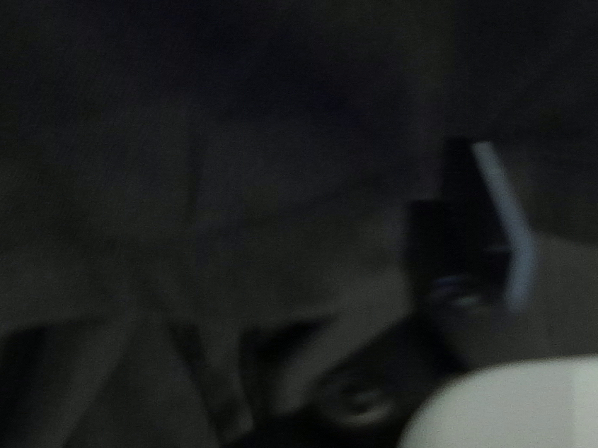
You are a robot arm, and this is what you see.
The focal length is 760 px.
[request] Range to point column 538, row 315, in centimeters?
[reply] Point column 538, row 315 sits 21.3cm from the camera.
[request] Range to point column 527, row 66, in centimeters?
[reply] Point column 527, row 66 sits 15.9cm from the camera.
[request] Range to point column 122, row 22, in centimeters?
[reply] Point column 122, row 22 sits 16.6cm from the camera.
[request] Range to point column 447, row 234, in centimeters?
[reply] Point column 447, row 234 sits 12.9cm from the camera.
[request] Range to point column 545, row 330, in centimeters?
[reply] Point column 545, row 330 sits 21.5cm from the camera.
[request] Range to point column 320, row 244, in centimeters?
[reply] Point column 320, row 244 sits 17.7cm from the camera.
